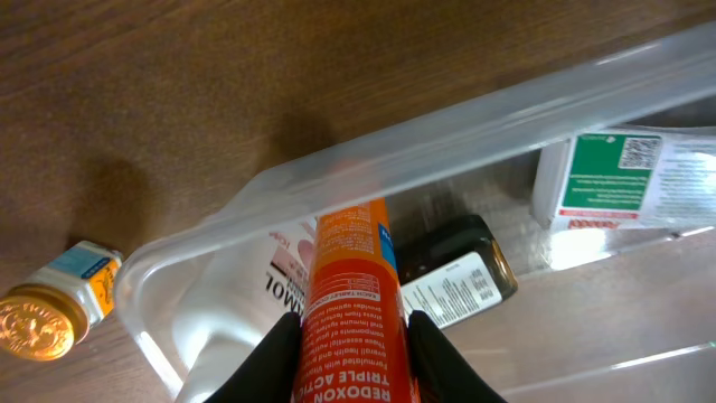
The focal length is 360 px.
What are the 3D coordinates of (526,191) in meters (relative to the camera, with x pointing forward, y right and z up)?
(0.200, 0.092, 0.006)

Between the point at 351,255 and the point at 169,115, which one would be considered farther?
the point at 169,115

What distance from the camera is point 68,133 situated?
190 mm

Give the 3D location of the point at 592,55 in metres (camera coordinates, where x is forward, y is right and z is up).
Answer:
(0.174, 0.113, 0.071)

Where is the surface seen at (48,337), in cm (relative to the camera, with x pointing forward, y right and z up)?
(17.1, -14.8, -6.4)

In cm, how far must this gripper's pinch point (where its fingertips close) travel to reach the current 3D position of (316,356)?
2.1

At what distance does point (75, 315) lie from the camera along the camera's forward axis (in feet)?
0.569

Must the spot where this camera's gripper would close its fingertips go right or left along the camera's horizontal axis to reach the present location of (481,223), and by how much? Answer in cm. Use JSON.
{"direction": "right", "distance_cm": 6.3}

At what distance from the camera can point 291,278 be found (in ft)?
0.450

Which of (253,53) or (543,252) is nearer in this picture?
(253,53)

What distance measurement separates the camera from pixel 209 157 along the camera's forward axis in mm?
192

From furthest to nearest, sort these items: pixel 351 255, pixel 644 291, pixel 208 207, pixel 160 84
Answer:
pixel 644 291 → pixel 208 207 → pixel 160 84 → pixel 351 255

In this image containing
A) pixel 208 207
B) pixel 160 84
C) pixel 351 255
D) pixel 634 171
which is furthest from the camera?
pixel 208 207

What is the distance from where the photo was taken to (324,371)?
0.073 meters

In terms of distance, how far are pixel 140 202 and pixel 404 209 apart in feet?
0.484

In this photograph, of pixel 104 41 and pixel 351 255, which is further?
pixel 104 41

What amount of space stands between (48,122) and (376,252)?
19.5 cm

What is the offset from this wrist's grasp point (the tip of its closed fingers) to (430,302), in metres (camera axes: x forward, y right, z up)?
(0.085, 0.036, -0.016)

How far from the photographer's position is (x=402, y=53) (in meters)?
0.173

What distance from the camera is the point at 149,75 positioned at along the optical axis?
0.585 feet

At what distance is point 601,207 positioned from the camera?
165 mm

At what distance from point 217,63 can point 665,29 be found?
0.213 metres

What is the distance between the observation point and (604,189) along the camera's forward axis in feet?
0.529

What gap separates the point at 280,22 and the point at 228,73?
35 millimetres

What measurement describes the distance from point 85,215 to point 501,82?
0.777ft

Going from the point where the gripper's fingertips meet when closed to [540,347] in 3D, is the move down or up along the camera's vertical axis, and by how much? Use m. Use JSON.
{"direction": "down", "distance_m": 0.064}

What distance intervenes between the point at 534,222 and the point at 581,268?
4.6cm
